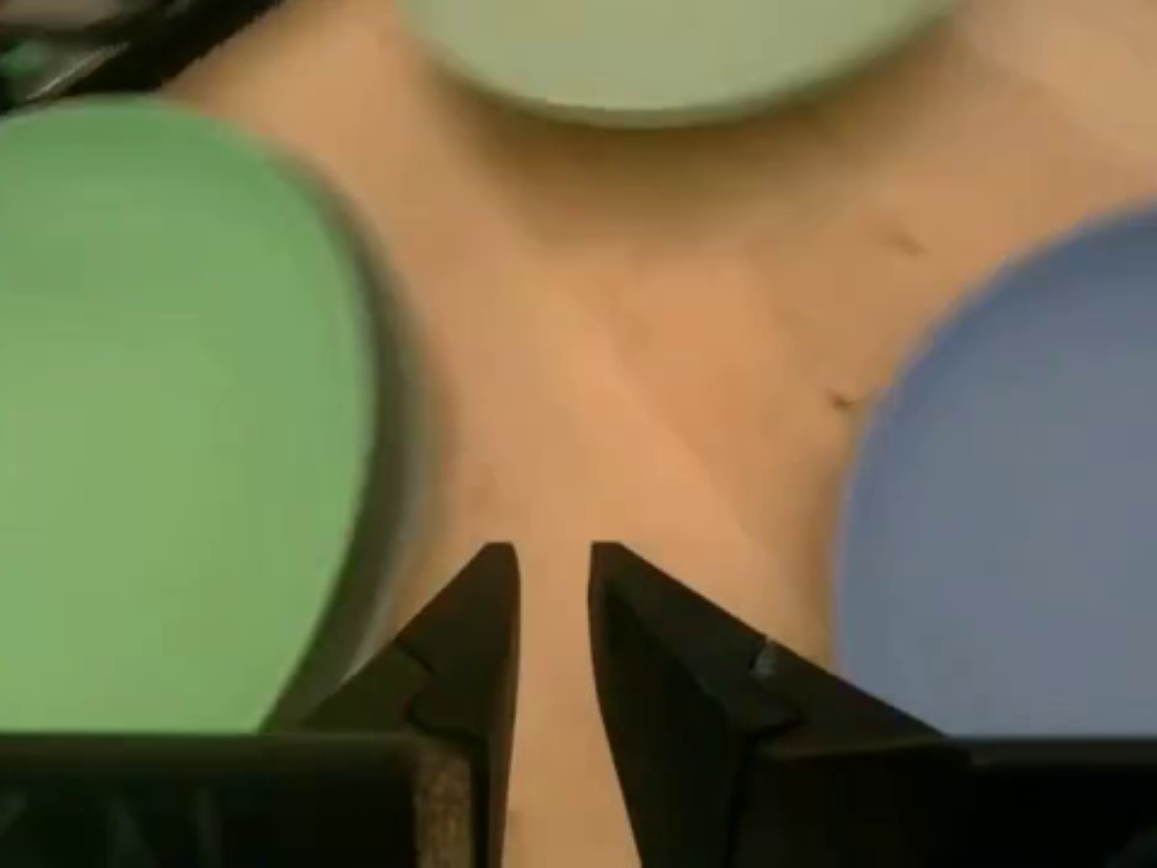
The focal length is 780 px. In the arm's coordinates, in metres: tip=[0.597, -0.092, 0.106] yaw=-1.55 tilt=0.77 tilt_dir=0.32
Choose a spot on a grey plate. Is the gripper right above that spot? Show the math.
Grey plate: pixel (1040, 526)
Going straight down, the gripper lands at: (622, 647)
Gap right in the picture ≈ 0.100 m
Gap up in the picture ≈ 0.025 m
Picture right, in the arm's axes = (cos(yaw), sin(yaw)) = (cos(-1.55), sin(-1.55)) = (0.021, -1.000)
Picture up, in the arm's axes = (-sin(yaw), cos(yaw)) = (1.000, 0.021)
Move = gap right × picture right + gap up × picture up = 0.100 × (0.021, -1.000) + 0.025 × (1.000, 0.021) = (0.027, -0.099) m
Target = tip + move = (0.597, -0.092) + (0.027, -0.099) = (0.624, -0.191) m
Distance to move = √(0.027² + (-0.099)²) = 0.103 m
Lined up (within 0.02 m)? 0.103 ≥ 0.02, so no
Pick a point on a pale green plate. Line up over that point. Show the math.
Pale green plate: pixel (39, 396)
Going straight down, the gripper lands at: (622, 647)
Gap right in the picture ≈ -0.163 m
Gap up in the picture ≈ 0.072 m
Picture right, in the arm's axes = (cos(yaw), sin(yaw)) = (cos(-1.55), sin(-1.55)) = (0.021, -1.000)
Picture up, in the arm's axes = (-sin(yaw), cos(yaw)) = (1.000, 0.021)
Move = gap right × picture right + gap up × picture up = -0.163 × (0.021, -1.000) + 0.072 × (1.000, 0.021) = (0.069, 0.165) m
Target = tip + move = (0.597, -0.092) + (0.069, 0.165) = (0.666, 0.073) m
Distance to move = √(0.069² + 0.165²) = 0.179 m
Lined up before moving (within 0.02 m)? 0.179 ≥ 0.02, so no
